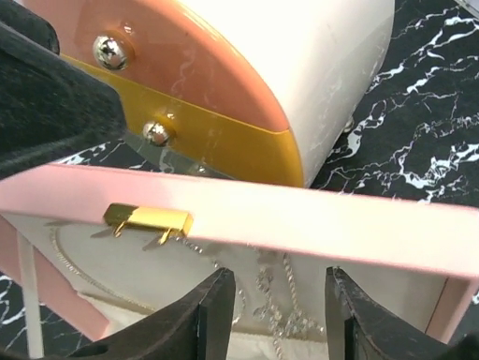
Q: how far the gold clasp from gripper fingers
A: 4.3 centimeters
